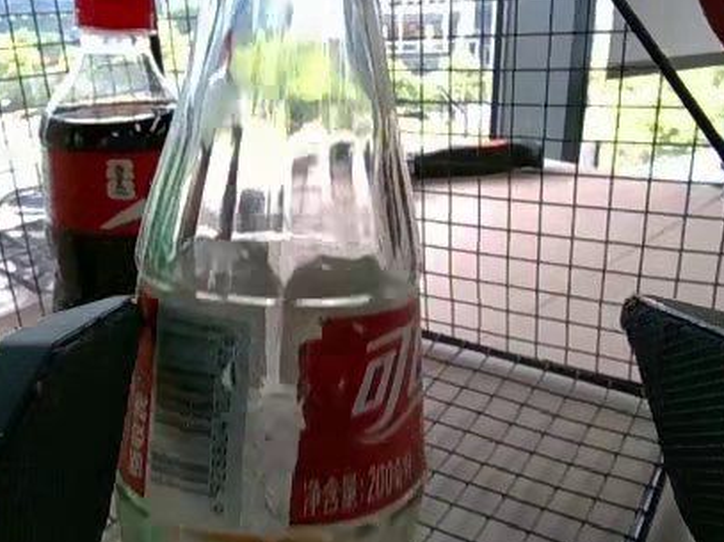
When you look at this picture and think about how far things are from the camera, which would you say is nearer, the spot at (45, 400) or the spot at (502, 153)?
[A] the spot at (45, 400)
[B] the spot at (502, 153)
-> A
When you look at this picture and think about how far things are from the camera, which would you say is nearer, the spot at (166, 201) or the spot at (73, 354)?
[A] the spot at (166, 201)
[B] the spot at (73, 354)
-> B
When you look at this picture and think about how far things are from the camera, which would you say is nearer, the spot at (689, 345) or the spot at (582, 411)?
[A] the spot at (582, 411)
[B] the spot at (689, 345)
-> B
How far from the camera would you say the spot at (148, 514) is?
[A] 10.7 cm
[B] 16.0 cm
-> A
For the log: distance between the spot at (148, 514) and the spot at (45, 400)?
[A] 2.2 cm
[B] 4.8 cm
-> B
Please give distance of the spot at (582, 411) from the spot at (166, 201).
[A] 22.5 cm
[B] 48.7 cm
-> A
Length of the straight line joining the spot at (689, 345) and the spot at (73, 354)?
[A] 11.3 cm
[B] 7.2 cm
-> B
